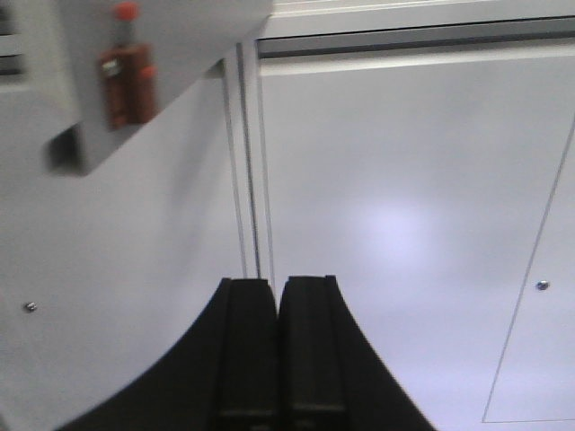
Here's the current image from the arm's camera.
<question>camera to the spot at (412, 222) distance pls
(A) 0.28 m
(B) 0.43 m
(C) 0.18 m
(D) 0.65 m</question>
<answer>(D) 0.65 m</answer>
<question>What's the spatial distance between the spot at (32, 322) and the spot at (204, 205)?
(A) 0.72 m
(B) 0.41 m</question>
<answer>(B) 0.41 m</answer>
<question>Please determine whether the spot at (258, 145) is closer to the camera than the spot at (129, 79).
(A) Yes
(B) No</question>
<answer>(B) No</answer>
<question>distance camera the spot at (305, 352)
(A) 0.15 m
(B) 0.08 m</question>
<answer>(B) 0.08 m</answer>
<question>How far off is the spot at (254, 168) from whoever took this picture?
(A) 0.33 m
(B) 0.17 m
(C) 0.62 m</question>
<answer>(C) 0.62 m</answer>
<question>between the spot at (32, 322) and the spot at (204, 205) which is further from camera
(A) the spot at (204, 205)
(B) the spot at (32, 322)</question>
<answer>(B) the spot at (32, 322)</answer>
